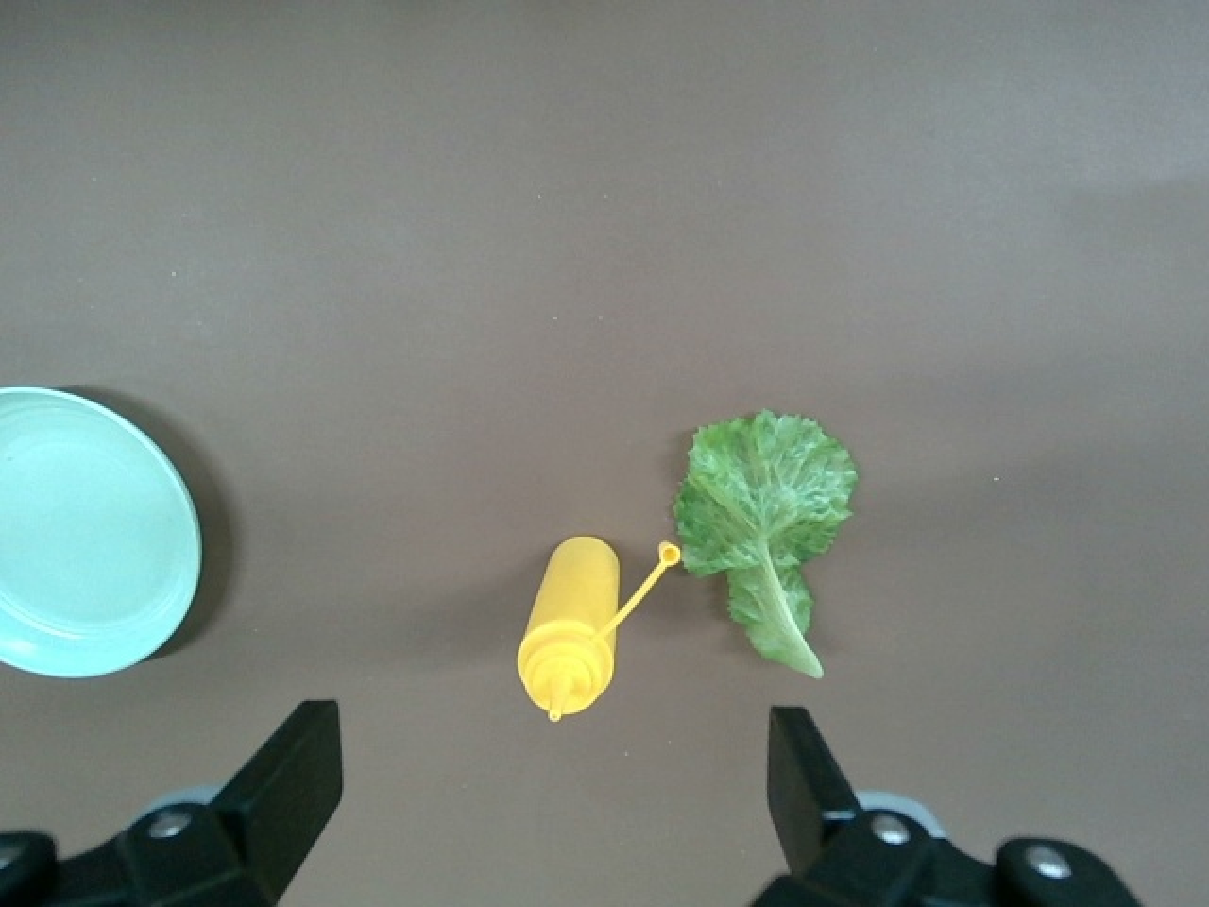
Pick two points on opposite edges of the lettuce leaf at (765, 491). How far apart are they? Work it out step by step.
Actual size ≈ 13.7 cm
Opposite edges: (741, 625), (779, 416)
Apparent size = sqrt((779 - 741)^2 + (625 - 416)^2) = 212 px
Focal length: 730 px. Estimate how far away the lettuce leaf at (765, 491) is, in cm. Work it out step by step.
Distance from the camera = focal length * actual size / apparent size = 730 * 13.7 / 212 = 47.2 cm
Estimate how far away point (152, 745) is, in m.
0.534
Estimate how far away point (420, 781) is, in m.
0.533
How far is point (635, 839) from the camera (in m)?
0.538
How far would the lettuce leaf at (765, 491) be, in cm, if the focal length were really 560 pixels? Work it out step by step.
Distance from the camera = focal length * actual size / apparent size = 560 * 13.7 / 212 = 36.2 cm
